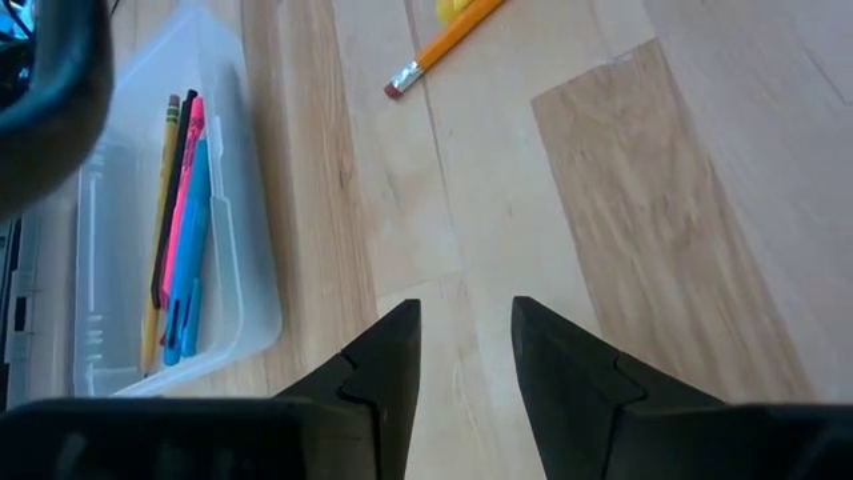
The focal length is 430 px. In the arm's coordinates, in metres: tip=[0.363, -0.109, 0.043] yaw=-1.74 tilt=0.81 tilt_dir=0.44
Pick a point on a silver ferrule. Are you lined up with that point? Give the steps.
Silver ferrule: pixel (409, 74)
Spot straight below the gripper: (532, 333)
Error right in the image ~ -0.045 m
Error up in the image ~ 0.118 m
Image right, in the arm's axes = (cos(yaw), sin(yaw)) = (cos(-1.74), sin(-1.74)) = (-0.168, -0.986)
Image up, in the arm's axes = (-sin(yaw), cos(yaw)) = (0.986, -0.168)
Move = error right * image right + error up * image up = -0.045 * (-0.168, -0.986) + 0.118 * (0.986, -0.168) = (0.124, 0.025) m
Goal = tip + move = (0.363, -0.109) + (0.124, 0.025) = (0.487, -0.084) m
Distance to move = sqrt(0.124**2 + 0.025**2) = 0.126 m
Lined up (within 0.02 m)? 0.126 >= 0.02, so no
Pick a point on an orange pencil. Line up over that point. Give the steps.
Orange pencil: pixel (463, 28)
Spot straight below the gripper: (532, 333)
Error right in the image ~ -0.016 m
Error up in the image ~ 0.128 m
Image right, in the arm's axes = (cos(yaw), sin(yaw)) = (cos(-1.74), sin(-1.74)) = (-0.168, -0.986)
Image up, in the arm's axes = (-sin(yaw), cos(yaw)) = (0.986, -0.168)
Move = error right * image right + error up * image up = -0.016 * (-0.168, -0.986) + 0.128 * (0.986, -0.168) = (0.129, -0.006) m
Goal = tip + move = (0.363, -0.109) + (0.129, -0.006) = (0.492, -0.115) m
Distance to move = sqrt(0.129**2 + (-0.006)**2) = 0.129 m
Lined up before moving (within 0.02 m)? 0.129 >= 0.02, so no
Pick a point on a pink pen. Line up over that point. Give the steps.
Pink pen: pixel (169, 252)
Spot straight below the gripper: (532, 333)
Error right in the image ~ -0.211 m
Error up in the image ~ 0.056 m
Image right, in the arm's axes = (cos(yaw), sin(yaw)) = (cos(-1.74), sin(-1.74)) = (-0.168, -0.986)
Image up, in the arm's axes = (-sin(yaw), cos(yaw)) = (0.986, -0.168)
Move = error right * image right + error up * image up = -0.211 * (-0.168, -0.986) + 0.056 * (0.986, -0.168) = (0.091, 0.199) m
Goal = tip + move = (0.363, -0.109) + (0.091, 0.199) = (0.454, 0.090) m
Distance to move = sqrt(0.091**2 + 0.199**2) = 0.219 m
Lined up before moving (within 0.02 m)? 0.219 >= 0.02, so no
